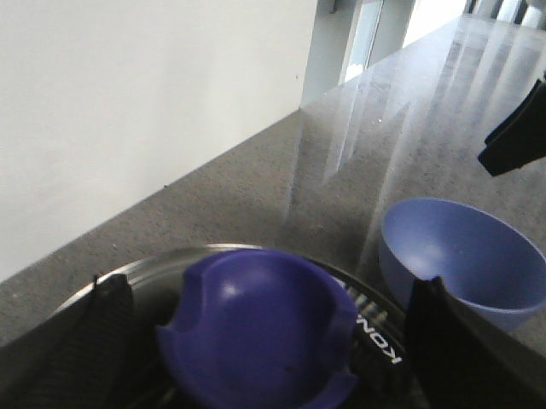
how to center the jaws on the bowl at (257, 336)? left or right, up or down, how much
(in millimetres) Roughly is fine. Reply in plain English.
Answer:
In its own frame, the gripper should go toward the bowl at (257, 336) by 5 millimeters left and 18 millimeters down.
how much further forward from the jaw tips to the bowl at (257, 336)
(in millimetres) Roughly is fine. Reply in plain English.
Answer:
In the pointing direction, the distance still to close between the jaws and the bowl at (257, 336) is 10 millimeters.
